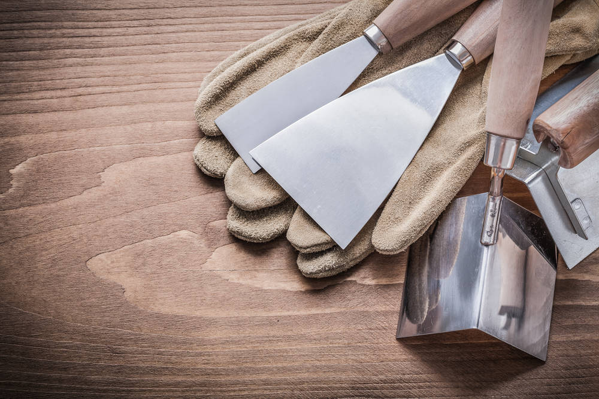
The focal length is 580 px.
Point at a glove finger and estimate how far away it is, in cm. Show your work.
Location: (256, 69)
Endpoints: (196, 117), (345, 5)
Span in pixels = √((345 - 196)² + (117 - 5)²) = 186 px
True span ≈ 11.8 cm
Depth = focal length · true span / span in pixels = 580 · 11.8 / 186 = 36.8 cm
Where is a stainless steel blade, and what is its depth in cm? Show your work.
Location: (357, 146)
Endpoints: (295, 198), (454, 65)
Span in pixels = √((454 - 295)² + (198 - 65)²) = 207 px
True span ≈ 12.4 cm
Depth = focal length · true span / span in pixels = 580 · 12.4 / 207 = 34.7 cm
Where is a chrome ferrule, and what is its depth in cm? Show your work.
Location: (501, 151)
Endpoints: (486, 143), (515, 160)
Span in pixels = √((515 - 486)² + (160 - 143)²) = 34 px
True span ≈ 1.7 cm
Depth = focal length · true span / span in pixels = 580 · 1.7 / 34 = 29.0 cm
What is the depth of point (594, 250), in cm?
34.2
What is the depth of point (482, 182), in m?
0.360
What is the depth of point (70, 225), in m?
0.355
